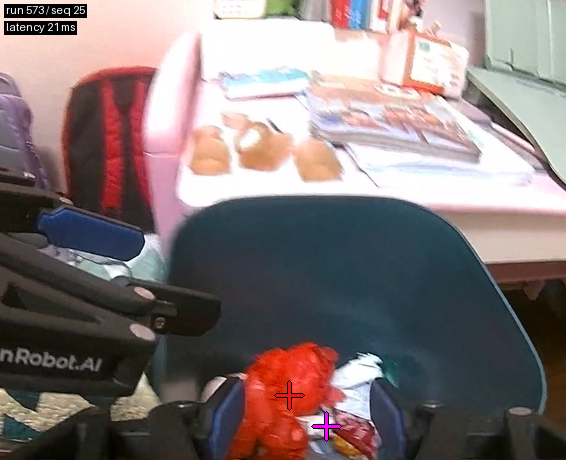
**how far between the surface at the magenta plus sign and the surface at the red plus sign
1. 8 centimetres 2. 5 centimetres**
2. 5 centimetres

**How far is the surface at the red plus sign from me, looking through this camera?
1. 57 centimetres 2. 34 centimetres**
2. 34 centimetres

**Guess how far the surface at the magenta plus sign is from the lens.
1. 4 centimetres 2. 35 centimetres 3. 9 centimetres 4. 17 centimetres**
2. 35 centimetres

